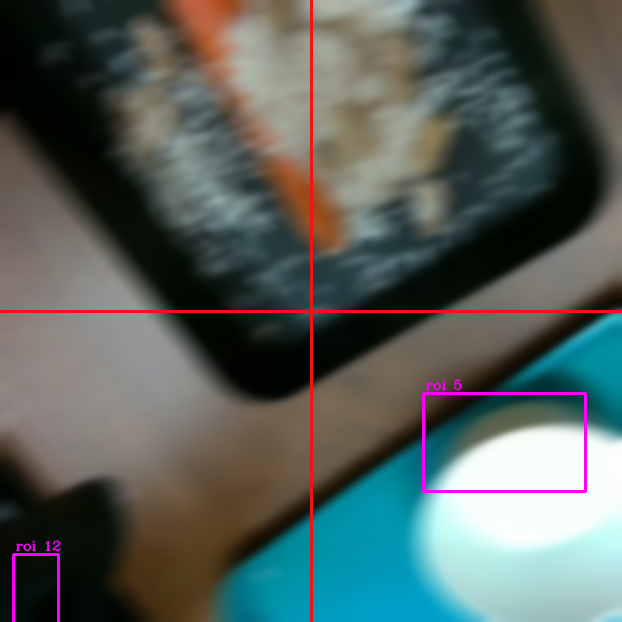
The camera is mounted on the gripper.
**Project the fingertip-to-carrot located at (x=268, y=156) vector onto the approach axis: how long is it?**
6.4 inches

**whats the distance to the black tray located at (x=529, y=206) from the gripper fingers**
7.6 inches

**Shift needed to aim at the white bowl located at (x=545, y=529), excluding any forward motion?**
right: 3.4 inches, then down: 6.8 inches

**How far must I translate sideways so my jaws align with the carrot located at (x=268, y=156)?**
left: 1.9 inches

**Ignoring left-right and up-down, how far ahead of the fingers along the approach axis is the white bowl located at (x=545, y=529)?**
6.1 inches

